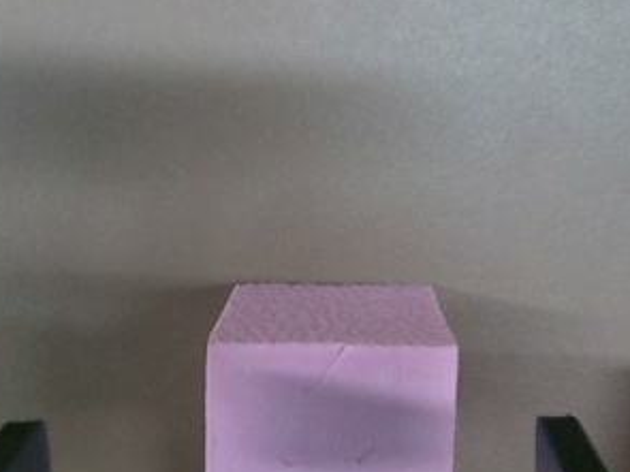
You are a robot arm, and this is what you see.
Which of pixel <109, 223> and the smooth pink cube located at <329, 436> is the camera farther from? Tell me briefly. Pixel <109, 223>, I'd say.
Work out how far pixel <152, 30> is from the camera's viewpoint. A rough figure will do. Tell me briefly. 24 cm or so.
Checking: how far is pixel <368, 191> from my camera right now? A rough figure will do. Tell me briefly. Estimated at 25 cm.
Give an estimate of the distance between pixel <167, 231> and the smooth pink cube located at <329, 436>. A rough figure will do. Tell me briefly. Around 8 cm, point to point.
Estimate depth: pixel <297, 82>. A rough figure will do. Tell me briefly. Approximately 24 cm.
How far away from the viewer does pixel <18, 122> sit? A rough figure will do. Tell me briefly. Around 25 cm.
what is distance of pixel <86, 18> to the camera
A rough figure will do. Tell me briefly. 24 cm from the camera.
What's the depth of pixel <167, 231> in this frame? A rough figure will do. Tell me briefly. The depth is 25 cm.
